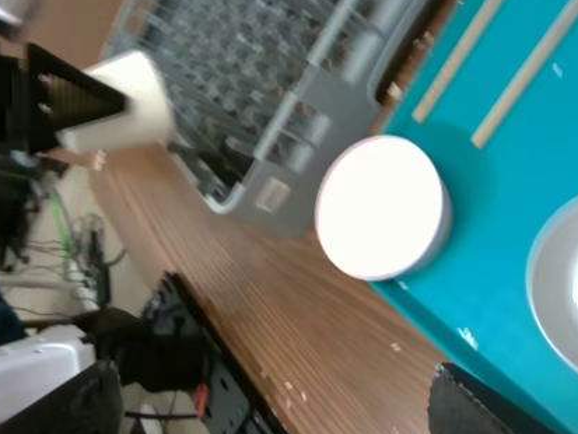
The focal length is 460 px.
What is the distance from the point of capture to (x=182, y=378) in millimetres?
496

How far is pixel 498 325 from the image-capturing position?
1.119 ft

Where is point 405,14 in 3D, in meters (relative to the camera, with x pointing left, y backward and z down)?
(-0.103, -0.406, -0.180)

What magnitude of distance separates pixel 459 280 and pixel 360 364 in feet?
0.394

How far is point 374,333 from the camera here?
0.412m

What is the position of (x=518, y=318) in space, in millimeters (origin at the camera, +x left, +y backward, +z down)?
(-166, -332, 73)

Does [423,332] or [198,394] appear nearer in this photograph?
[423,332]

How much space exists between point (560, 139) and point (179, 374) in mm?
421

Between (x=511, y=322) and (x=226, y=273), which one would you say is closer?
(x=511, y=322)

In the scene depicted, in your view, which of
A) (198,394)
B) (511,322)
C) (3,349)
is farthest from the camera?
(198,394)

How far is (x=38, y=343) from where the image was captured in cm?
39.9

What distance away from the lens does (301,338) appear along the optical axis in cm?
46.7

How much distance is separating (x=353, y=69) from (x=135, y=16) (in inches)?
19.60

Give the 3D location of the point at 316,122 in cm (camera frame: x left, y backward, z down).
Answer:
(-2.6, -42.4, -8.8)

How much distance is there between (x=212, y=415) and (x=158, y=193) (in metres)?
0.364

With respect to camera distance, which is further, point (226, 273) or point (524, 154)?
point (226, 273)

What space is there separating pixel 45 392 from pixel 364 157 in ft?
1.161

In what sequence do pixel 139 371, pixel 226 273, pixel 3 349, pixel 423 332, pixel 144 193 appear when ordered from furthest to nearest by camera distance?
pixel 144 193 > pixel 226 273 > pixel 139 371 > pixel 3 349 > pixel 423 332

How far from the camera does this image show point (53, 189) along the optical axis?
8.809ft

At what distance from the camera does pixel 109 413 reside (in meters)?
0.088

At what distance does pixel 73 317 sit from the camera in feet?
1.496

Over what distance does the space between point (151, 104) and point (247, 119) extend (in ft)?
0.685

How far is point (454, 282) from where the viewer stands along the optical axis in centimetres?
37.1
